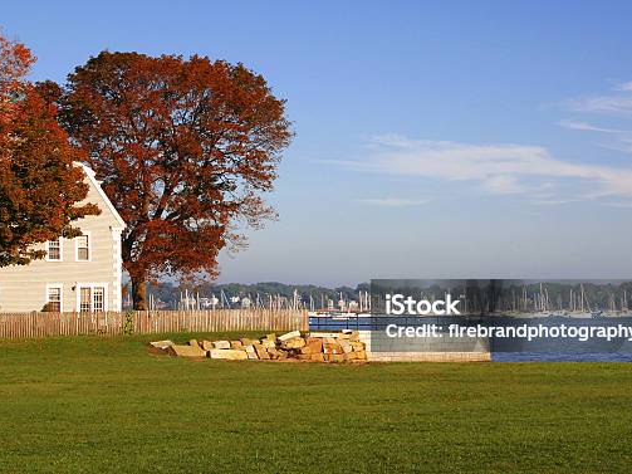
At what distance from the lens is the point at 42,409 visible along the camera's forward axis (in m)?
24.4

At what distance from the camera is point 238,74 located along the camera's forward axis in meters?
72.8

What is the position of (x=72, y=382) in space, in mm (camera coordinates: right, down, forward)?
(-6918, 4137, 32259)

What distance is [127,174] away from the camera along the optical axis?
68.5 m

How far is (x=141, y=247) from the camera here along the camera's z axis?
69433mm

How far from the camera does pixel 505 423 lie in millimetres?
21062

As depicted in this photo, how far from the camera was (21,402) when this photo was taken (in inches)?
1025

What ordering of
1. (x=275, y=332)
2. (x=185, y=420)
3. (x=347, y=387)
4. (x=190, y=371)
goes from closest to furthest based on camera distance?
(x=185, y=420) < (x=347, y=387) < (x=190, y=371) < (x=275, y=332)

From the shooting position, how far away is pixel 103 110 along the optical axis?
6915cm

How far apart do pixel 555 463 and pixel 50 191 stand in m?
38.1

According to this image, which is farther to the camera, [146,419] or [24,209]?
[24,209]

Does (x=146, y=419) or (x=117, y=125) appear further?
(x=117, y=125)

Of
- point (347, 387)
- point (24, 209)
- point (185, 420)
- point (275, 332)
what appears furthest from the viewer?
point (275, 332)

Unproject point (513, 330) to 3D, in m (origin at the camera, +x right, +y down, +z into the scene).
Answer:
(10.76, 5.07, 62.30)

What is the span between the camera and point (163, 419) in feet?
73.3

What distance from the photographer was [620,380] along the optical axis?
107 feet

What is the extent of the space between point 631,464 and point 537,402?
8803 millimetres

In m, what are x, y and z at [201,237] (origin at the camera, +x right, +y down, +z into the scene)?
(-7.03, 0.00, 69.98)

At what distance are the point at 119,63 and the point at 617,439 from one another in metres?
55.7

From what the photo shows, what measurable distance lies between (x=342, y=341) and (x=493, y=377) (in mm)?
21000

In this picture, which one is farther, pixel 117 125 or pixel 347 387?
pixel 117 125

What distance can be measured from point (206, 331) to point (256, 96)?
17324 millimetres

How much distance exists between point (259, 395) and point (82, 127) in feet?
147
